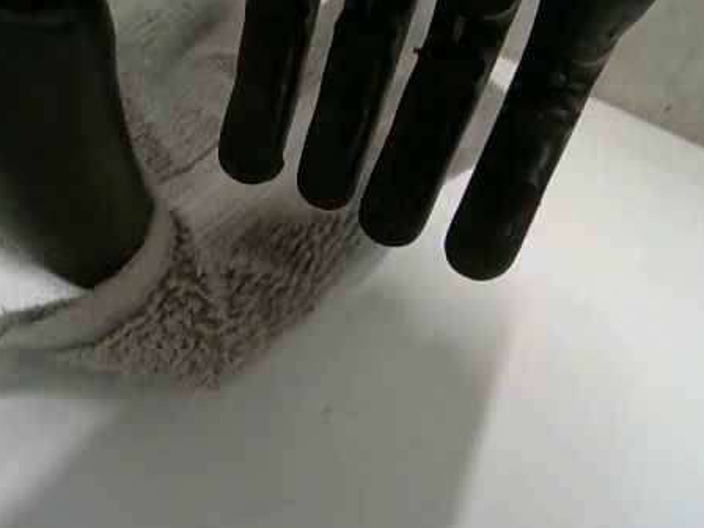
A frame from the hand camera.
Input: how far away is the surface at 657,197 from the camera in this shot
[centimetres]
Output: 50.0
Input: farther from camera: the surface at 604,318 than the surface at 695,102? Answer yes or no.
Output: no
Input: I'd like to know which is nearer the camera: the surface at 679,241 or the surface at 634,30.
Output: surface at 679,241
